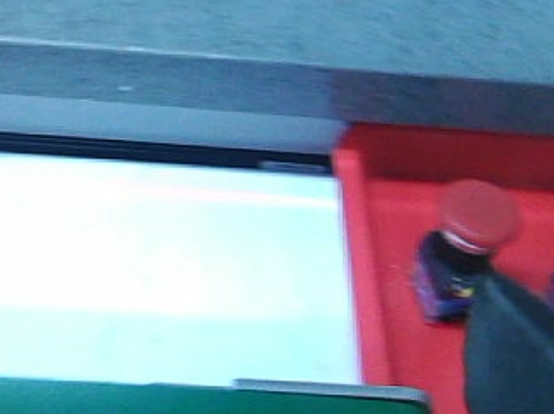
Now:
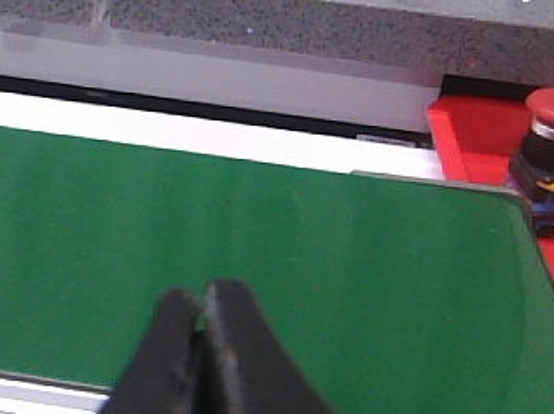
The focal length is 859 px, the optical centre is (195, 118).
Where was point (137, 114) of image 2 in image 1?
[11, 161]
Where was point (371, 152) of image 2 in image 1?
[273, 193]
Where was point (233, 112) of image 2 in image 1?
[120, 148]
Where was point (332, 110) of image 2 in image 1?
[230, 142]
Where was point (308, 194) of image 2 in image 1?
out of view
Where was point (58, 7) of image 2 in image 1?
out of view
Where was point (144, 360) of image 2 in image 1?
on the gripper
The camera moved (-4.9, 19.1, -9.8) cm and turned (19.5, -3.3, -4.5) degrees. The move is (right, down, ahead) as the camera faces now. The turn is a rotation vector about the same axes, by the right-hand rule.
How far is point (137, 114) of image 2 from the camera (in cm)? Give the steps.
Same point in image 1: (11, 161)
Lens distortion: small
Without the rotation = (11, 161) rotated by (-19.5, 3.3, 4.5) degrees = (36, 455)
Disparity in y = 455 - 114 = 341 px
Pixels from centre = 455 - 118 = 337 px
Depth = (focal length * move down - pixels from centre * move ahead) / disparity = (859 * 19.1 - 337 * (-9.8)) / 341 = (16406.9 - (-3302.6)) / 341 = 19709.5 / 341 = 57.8 cm
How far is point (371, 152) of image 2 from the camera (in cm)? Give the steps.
Same point in image 1: (273, 193)
Lens distortion: small
Without the rotation = (273, 193) rotated by (-19.5, 3.3, 4.5) degrees = (314, 520)
Disparity in y = 520 - 152 = 368 px
Pixels from centre = 520 - 118 = 402 px
Depth = (focal length * move down - pixels from centre * move ahead) / disparity = (859 * 19.1 - 402 * (-9.8)) / 368 = (16406.9 - (-3939.6)) / 368 = 20346.5 / 368 = 55.3 cm
